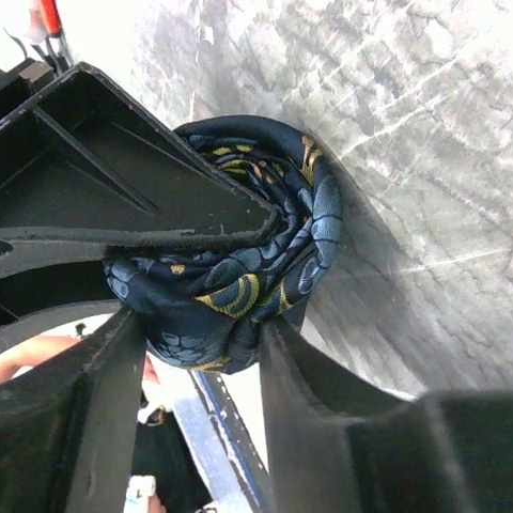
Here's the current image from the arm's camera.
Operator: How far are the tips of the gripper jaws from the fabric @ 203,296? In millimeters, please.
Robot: 23 mm
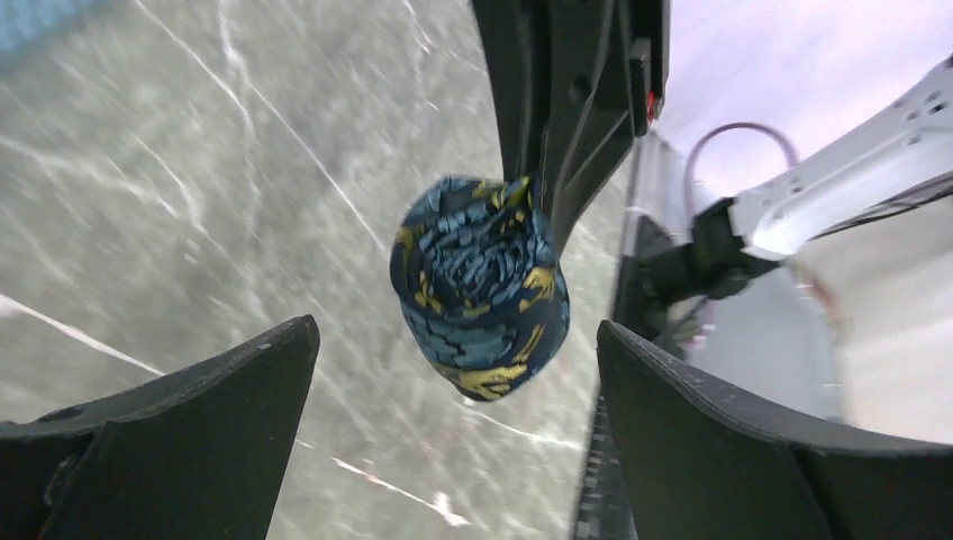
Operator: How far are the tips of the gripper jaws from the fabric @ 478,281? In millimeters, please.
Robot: 43 mm
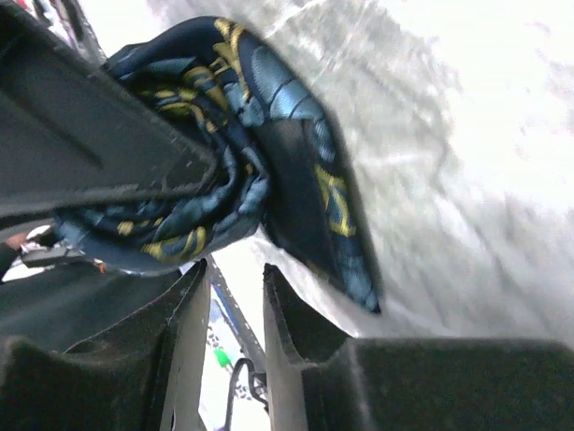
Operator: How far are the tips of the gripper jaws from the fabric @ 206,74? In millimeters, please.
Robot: 69 mm
